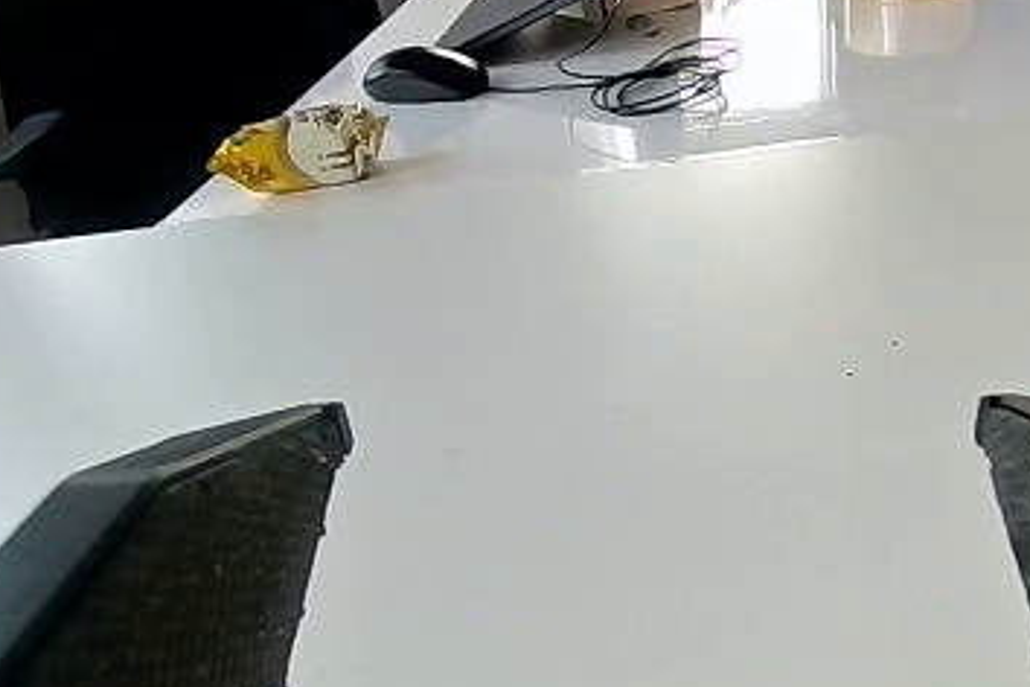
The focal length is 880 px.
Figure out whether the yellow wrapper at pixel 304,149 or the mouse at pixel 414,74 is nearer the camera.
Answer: The yellow wrapper
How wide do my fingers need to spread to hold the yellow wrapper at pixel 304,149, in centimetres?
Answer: 4.6 cm
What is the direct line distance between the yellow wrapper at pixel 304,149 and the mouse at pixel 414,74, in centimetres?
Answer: 15.9 cm
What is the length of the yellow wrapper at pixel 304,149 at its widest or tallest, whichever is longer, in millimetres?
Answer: 103 mm
